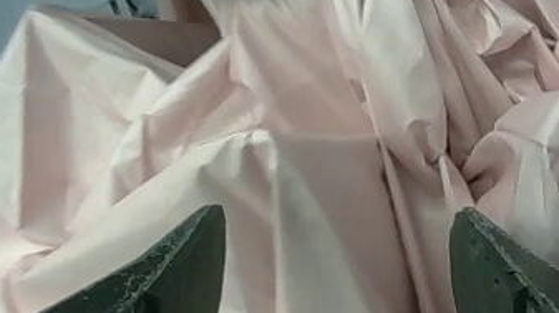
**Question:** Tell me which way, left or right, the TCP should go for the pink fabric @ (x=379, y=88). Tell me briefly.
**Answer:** Right, I think.

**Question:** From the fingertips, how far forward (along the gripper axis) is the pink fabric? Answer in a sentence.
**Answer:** That'd be 57 millimeters.

